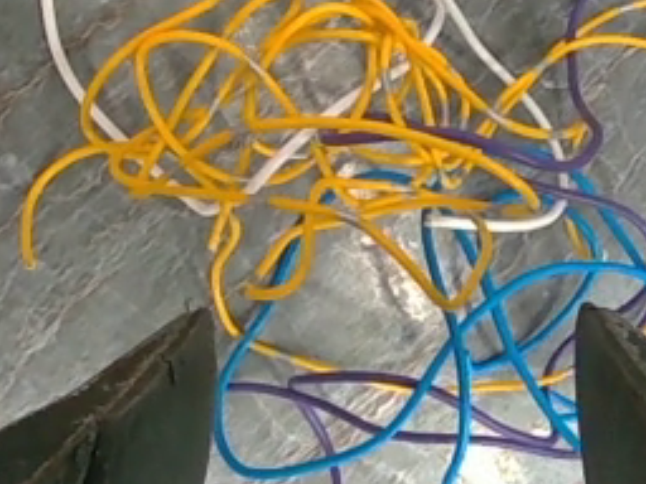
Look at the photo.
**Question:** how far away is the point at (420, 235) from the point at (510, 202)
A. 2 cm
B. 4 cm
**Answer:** A

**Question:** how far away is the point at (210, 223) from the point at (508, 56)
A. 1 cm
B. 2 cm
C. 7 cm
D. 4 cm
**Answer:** C

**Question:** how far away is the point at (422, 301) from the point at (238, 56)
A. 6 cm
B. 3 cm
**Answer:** A

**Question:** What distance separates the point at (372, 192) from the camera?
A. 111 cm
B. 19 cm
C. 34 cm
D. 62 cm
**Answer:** B

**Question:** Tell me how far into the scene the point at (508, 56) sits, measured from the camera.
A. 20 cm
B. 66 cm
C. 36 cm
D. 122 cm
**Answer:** A

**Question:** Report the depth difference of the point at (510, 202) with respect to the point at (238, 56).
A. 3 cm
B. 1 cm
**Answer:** A

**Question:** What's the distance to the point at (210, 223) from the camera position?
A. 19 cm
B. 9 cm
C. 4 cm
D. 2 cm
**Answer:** A

